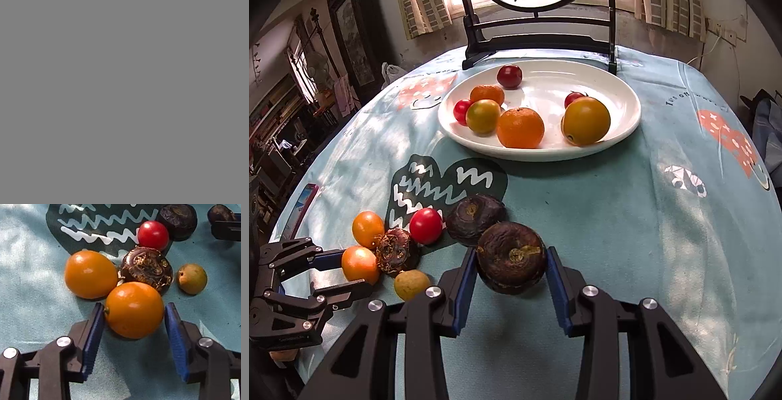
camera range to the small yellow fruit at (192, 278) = 13.6 centimeters
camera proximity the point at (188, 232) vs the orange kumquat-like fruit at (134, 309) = the orange kumquat-like fruit at (134, 309)
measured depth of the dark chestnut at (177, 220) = 16.3 centimeters
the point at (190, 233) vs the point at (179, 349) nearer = the point at (179, 349)
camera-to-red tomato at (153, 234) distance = 15.0 centimeters
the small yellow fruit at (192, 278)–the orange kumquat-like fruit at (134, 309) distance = 5.9 centimeters
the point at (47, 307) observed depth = 13.5 centimeters
